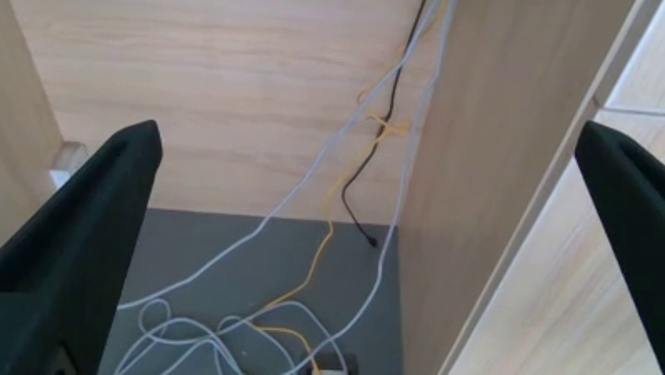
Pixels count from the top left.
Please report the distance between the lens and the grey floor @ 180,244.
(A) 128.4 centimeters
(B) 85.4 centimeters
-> A
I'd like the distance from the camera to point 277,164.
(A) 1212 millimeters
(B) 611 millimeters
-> A
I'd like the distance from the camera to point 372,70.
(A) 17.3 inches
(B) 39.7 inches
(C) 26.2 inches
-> B
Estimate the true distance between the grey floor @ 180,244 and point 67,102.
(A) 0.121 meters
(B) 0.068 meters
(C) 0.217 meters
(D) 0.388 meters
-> D
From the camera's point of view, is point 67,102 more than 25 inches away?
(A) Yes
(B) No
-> A
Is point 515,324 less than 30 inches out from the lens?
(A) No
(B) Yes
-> B
